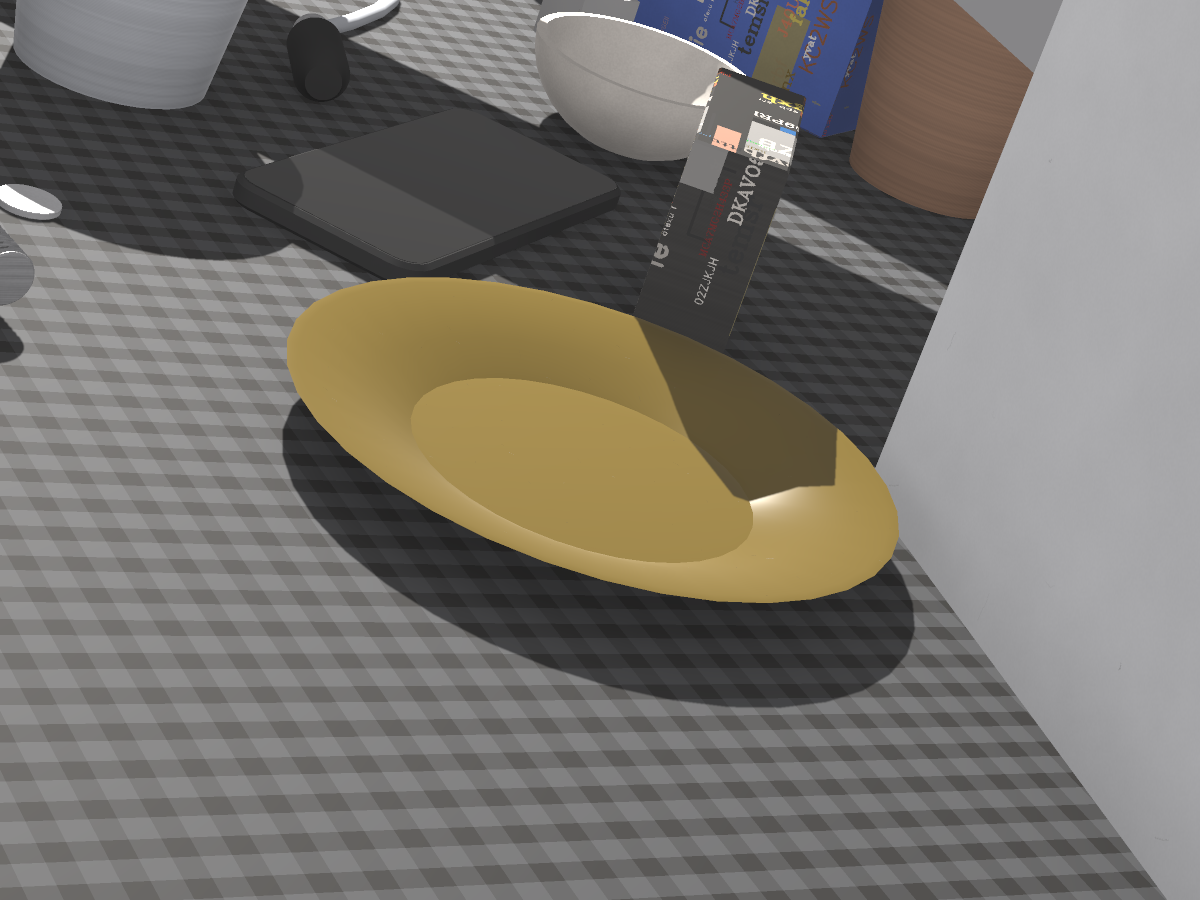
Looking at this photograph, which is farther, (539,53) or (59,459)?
(539,53)

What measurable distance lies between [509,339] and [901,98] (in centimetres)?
29.3

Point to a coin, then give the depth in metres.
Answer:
[29,202], 0.786 metres

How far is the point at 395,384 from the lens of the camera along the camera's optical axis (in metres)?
0.743

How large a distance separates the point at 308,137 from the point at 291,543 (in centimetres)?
27.2

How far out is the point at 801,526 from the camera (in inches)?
29.03

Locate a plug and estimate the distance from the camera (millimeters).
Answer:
(317, 58), 926 millimeters

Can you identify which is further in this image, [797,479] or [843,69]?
[843,69]

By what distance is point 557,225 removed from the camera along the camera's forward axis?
89.3cm

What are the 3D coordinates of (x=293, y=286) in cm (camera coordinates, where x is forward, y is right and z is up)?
(79.7, -8.7, 4.6)

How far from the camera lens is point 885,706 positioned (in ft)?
2.246

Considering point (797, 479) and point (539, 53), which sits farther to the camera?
point (539, 53)

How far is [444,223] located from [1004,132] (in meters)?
0.264

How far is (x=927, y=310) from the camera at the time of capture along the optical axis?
94.4cm

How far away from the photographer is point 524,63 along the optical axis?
1045mm

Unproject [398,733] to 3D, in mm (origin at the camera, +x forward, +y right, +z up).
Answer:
(604, -43, -61)

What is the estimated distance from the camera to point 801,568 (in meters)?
0.708

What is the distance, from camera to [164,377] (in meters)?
0.720

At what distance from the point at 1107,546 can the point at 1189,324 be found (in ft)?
0.193
